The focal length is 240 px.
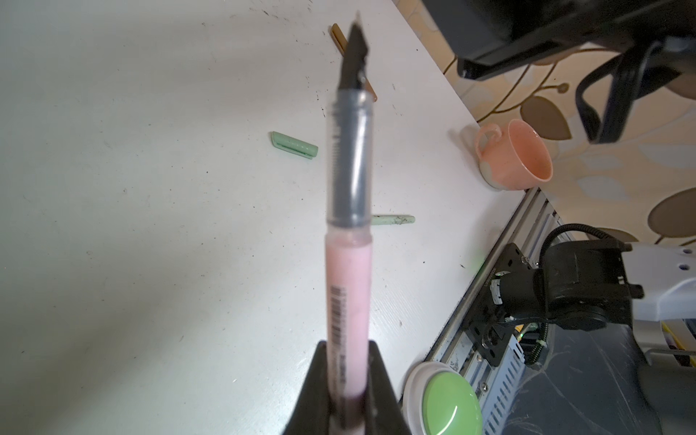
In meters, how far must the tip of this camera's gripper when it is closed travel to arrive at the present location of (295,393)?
0.174

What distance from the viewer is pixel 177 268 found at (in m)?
0.216

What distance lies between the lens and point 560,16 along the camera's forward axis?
0.068m

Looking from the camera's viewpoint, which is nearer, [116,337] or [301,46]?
[116,337]

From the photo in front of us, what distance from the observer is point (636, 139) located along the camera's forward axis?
16.80 inches

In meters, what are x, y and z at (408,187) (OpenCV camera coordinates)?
(0.093, -0.042, 0.373)

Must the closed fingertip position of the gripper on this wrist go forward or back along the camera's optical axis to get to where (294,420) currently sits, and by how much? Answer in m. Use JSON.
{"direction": "back", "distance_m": 0.034}

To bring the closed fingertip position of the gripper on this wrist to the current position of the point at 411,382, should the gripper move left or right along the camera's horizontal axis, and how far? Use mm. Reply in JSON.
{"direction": "right", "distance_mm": 71}

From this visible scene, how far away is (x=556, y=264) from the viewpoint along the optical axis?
0.291m

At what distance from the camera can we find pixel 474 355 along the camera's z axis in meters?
0.324

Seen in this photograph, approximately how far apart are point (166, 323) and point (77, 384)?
0.057m

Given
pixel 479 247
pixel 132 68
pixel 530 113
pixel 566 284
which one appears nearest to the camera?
pixel 132 68

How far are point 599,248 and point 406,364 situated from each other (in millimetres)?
246

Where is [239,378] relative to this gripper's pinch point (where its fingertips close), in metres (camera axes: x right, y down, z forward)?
(-0.094, 0.080, 0.117)

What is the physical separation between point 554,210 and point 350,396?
2.248 feet

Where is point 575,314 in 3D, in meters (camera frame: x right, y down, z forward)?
(0.249, 0.100, 0.265)

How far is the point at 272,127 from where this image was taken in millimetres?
303

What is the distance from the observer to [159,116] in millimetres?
250

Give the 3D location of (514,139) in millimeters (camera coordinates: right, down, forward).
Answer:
(313, -136, 455)

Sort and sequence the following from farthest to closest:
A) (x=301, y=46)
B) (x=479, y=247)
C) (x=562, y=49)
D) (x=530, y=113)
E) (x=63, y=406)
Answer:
(x=530, y=113) → (x=479, y=247) → (x=301, y=46) → (x=63, y=406) → (x=562, y=49)

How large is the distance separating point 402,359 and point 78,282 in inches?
12.08

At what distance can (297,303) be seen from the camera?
25.1 centimetres

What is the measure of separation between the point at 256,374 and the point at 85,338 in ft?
0.420

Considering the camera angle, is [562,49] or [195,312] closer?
[562,49]

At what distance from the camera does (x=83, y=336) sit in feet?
0.587

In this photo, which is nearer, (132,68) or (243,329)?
(243,329)

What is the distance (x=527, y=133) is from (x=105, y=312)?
627 millimetres
